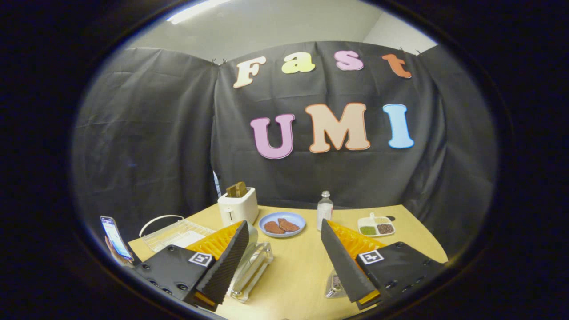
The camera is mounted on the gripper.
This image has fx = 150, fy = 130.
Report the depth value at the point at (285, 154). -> Approx. 93.1 centimetres.
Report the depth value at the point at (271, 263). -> Approx. 35.0 centimetres.
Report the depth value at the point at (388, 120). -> Approx. 69.4 centimetres.
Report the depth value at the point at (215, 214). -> Approx. 69.5 centimetres.
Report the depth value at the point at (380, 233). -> Approx. 41.1 centimetres.
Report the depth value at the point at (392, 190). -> Approx. 69.7 centimetres.
